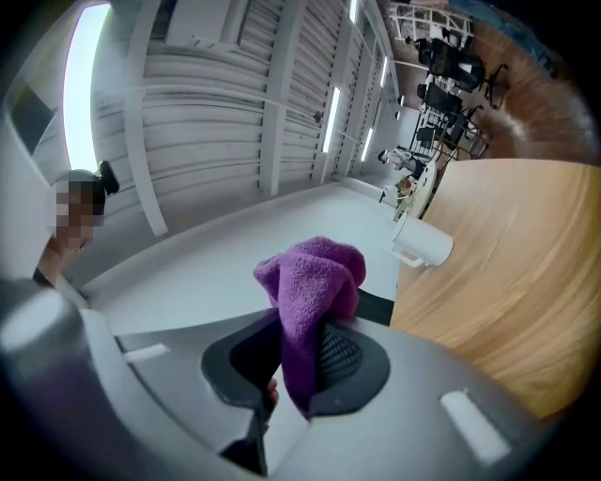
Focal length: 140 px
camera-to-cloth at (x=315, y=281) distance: 0.081 m
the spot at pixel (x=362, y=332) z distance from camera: 0.062 m
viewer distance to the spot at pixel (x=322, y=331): 0.079 m
